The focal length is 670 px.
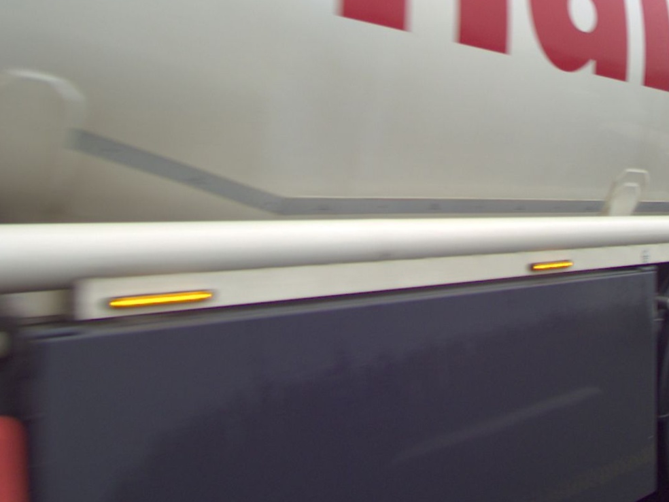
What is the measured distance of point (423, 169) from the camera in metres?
2.13

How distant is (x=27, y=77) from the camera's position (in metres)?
1.39

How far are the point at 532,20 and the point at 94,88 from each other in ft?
5.02

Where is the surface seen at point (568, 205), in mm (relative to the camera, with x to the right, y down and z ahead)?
(970, -178, 2707)

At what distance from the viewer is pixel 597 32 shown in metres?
2.39

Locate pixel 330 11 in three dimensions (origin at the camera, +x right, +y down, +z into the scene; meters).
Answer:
(-0.01, -0.59, 1.69)

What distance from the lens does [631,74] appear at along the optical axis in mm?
2584

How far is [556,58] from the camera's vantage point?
2437 millimetres

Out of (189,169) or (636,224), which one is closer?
(189,169)

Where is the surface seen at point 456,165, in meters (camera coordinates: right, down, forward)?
(0.41, -0.27, 2.21)

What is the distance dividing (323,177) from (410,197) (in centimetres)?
45

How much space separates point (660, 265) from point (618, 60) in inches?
44.6

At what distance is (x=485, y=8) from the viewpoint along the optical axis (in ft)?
6.64

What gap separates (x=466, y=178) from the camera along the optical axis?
2.35 metres

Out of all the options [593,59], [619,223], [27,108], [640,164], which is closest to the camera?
[27,108]

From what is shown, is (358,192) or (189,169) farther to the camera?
(358,192)

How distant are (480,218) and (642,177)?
1.37 m

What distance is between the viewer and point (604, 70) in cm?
243

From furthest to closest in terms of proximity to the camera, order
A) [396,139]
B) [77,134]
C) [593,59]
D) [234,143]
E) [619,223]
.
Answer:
[619,223] → [593,59] → [396,139] → [234,143] → [77,134]

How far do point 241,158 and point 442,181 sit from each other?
0.71m

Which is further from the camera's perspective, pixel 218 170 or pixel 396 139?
pixel 396 139

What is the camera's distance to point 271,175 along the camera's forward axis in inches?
72.2

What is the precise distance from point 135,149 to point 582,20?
1674 millimetres
